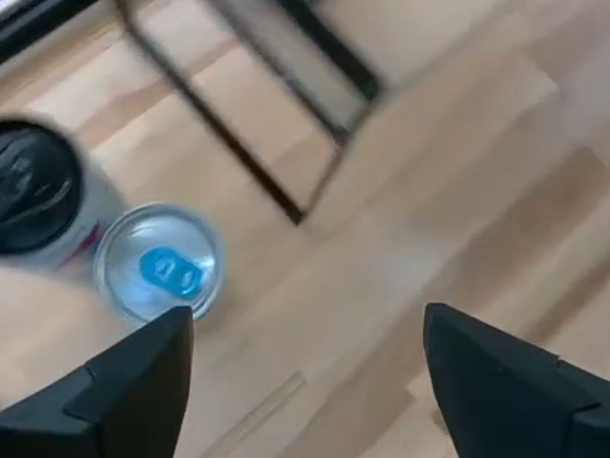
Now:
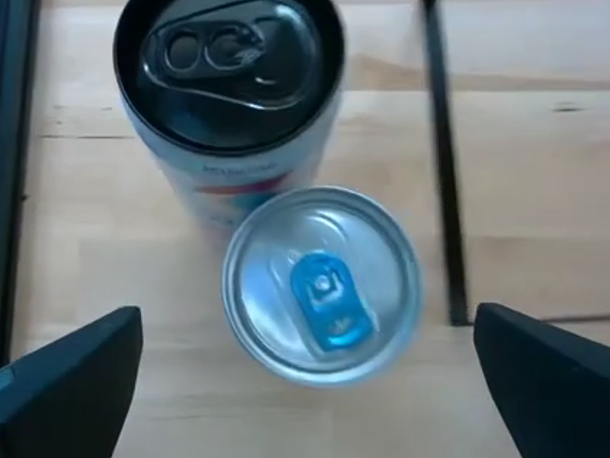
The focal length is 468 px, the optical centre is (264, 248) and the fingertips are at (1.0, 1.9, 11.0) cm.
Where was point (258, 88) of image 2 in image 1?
[42, 193]
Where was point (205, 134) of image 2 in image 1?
[36, 236]
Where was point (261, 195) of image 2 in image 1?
[93, 245]
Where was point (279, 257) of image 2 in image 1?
[128, 269]
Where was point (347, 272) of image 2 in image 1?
[169, 250]
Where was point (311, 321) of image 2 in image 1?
[169, 290]
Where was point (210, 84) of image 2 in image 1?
[17, 209]
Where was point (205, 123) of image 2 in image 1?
[32, 230]
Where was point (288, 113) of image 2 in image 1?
[70, 194]
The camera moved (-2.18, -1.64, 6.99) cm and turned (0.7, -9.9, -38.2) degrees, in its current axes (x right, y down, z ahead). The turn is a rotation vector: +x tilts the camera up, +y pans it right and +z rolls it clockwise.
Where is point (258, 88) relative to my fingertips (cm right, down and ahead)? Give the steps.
Same point in image 1: (42, 193)
Lens distortion: small
Without the rotation = (42, 193) rotated by (-0.7, 9.9, 38.2) degrees = (203, 108)
Parallax in x = 203 - 258 = -55 px
Pixels from centre = 203 - 264 = -61 px
Depth = (focal length × move right - pixels from centre × move ahead) / parallax = (468 × (-2.18) - (-61) × 6.99) / (-55) = (-1020.24 - (-426.39)) / (-55) = -593.85 / (-55) = 10.8 cm
Right of the camera = (x - centre x) × depth / focal length = (258 - 264) × 10.8 / 468 = -0.1 cm
Down from the camera = (y - centre y) × depth / focal length = (88 - 248) × 10.8 / 468 = -3.7 cm
Offset = (right, down, depth) - fingertips = (-0.1, -3.7, 10.8) - (1.0, 1.9, 11.0) = (-1.1, -5.6, -0.2) cm
Between the fingers? no
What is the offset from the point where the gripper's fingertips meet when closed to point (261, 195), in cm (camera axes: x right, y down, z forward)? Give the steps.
Same point in image 1: (93, 245)
Lens distortion: small
Without the rotation = (93, 245) rotated by (-0.7, 9.9, 38.2) degrees = (209, 175)
Parallax in x = 209 - 261 = -52 px
Pixels from centre = 209 - 264 = -55 px
Depth = (focal length × move right - pixels from centre × move ahead) / parallax = (468 × (-2.18) - (-55) × 6.99) / (-52) = (-1020.24 - (-384.45)) / (-52) = -635.79 / (-52) = 12.2 cm
Right of the camera = (x - centre x) × depth / focal length = (261 - 264) × 12.2 / 468 = -0.1 cm
Down from the camera = (y - centre y) × depth / focal length = (195 - 248) × 12.2 / 468 = -1.4 cm
Offset = (right, down, depth) - fingertips = (-0.1, -1.4, 12.2) - (1.0, 1.9, 11.0) = (-1.1, -3.3, 1.2) cm
Between the fingers? no
